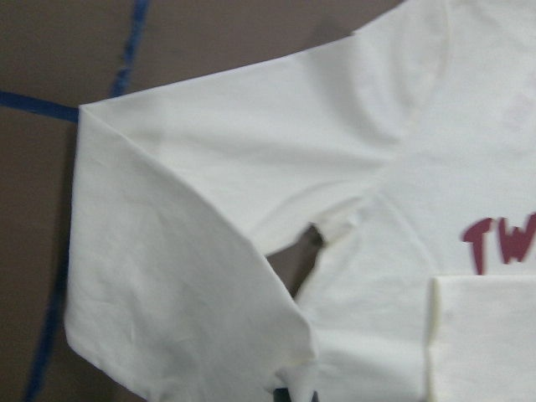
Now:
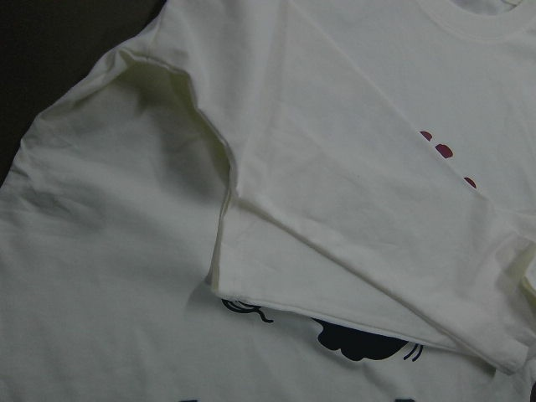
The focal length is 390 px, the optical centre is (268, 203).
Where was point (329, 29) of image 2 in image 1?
[501, 165]
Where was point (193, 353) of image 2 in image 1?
out of view
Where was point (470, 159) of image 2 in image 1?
out of view
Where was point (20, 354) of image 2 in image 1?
out of view
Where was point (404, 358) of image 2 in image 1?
out of view
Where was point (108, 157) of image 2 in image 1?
[349, 326]
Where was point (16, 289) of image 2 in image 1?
out of view
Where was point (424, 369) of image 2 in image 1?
out of view
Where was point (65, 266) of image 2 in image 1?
out of view
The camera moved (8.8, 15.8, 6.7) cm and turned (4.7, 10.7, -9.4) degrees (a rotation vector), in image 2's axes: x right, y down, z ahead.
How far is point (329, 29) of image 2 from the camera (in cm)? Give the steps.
In image 1: (501, 165)
Lens distortion: small
With the camera's turn undone = (501, 165) rotated by (-4.7, -10.7, 9.4) degrees = (411, 228)
Parallax in y = 228 - 29 = 199 px
Pixels from centre = 228 - 203 = 25 px
Depth = (focal length * move down - pixels from centre * move ahead) / parallax = (390 * 15.8 - 25 * 6.7) / 199 = (6162 - 167.5) / 199 = 5994.5 / 199 = 30.1 cm
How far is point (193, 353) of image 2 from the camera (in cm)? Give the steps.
In image 1: out of view, so can't triangulate
Estimated depth: about 26.5 cm
